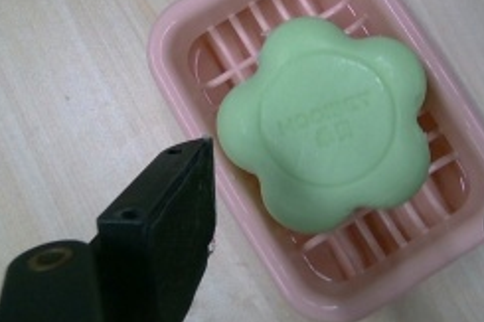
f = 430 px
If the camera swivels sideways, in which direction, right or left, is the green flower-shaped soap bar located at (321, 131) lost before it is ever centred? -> left
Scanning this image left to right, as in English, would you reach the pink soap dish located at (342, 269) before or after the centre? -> after
